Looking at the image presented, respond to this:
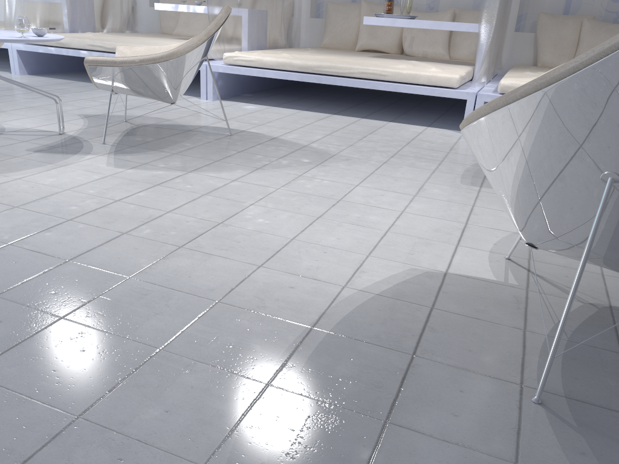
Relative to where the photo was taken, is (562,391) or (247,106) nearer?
(562,391)

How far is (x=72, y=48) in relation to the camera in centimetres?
500

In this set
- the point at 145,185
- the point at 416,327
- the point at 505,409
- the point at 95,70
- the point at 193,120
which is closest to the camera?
the point at 505,409

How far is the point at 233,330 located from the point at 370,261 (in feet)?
1.94

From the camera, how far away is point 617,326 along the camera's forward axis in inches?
57.3

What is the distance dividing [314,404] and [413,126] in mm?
3266

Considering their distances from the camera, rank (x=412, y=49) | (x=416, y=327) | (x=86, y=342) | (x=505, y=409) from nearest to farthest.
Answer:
(x=505, y=409) → (x=86, y=342) → (x=416, y=327) → (x=412, y=49)

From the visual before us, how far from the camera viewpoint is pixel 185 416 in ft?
3.39

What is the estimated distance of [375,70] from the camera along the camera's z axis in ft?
13.1

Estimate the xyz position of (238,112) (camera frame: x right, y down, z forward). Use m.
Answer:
(-0.55, -0.92, 4.14)

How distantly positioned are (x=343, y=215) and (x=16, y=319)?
47.9 inches

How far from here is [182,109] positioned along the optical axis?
4.11 metres

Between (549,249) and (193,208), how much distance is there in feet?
4.30

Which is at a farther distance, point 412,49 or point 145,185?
point 412,49

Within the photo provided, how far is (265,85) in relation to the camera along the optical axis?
5439mm

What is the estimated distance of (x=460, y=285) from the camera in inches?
64.1

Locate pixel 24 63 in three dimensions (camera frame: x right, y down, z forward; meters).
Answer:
(-2.83, -1.67, 5.33)

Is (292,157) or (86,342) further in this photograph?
(292,157)

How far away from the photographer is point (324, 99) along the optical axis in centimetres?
505

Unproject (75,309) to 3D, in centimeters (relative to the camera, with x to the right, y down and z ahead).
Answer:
(-60, 20, 137)

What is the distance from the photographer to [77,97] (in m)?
4.33

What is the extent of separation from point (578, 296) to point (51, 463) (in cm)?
144

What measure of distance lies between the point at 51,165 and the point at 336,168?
1385mm
